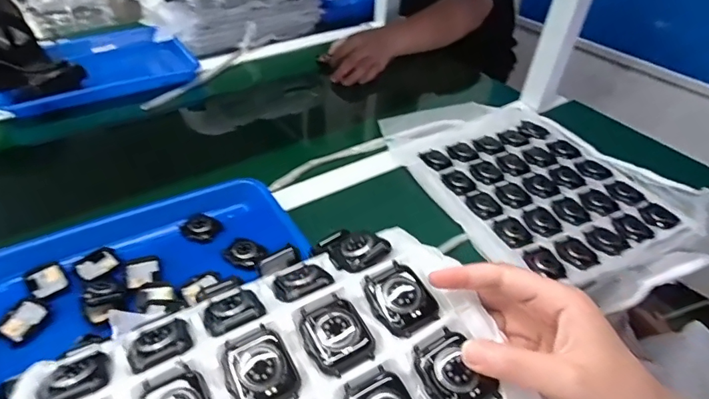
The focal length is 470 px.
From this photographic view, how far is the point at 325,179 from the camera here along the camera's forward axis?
0.694 metres

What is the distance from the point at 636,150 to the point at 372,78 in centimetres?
42.1

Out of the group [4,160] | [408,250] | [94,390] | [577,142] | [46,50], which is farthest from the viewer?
[4,160]

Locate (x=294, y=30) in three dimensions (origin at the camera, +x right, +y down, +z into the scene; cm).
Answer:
(-12.8, -35.3, 100.2)

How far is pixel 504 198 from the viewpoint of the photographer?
600 mm

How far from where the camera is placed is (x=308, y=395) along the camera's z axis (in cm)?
25.5

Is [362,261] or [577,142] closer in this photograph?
[362,261]

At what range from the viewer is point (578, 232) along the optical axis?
0.558m

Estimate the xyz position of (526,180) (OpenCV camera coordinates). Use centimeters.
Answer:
(22.0, -2.3, 61.7)

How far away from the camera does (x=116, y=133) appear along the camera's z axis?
163.5 cm

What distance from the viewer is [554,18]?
27.19 inches

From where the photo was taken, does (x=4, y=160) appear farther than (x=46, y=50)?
Yes

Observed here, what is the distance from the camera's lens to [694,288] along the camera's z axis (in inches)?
43.23

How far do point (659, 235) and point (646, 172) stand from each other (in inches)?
3.91

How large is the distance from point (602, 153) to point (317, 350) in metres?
0.557

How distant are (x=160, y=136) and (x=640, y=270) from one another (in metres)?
1.604

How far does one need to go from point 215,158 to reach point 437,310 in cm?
167.2

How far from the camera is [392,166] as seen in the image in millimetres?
664

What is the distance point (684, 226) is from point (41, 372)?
64.0cm

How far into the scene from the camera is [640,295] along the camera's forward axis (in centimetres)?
53.2

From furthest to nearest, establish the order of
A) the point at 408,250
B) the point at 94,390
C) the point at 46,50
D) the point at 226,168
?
the point at 226,168, the point at 46,50, the point at 408,250, the point at 94,390

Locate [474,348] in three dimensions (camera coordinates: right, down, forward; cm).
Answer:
(6.7, 8.3, 26.0)

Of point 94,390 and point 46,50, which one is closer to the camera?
point 94,390
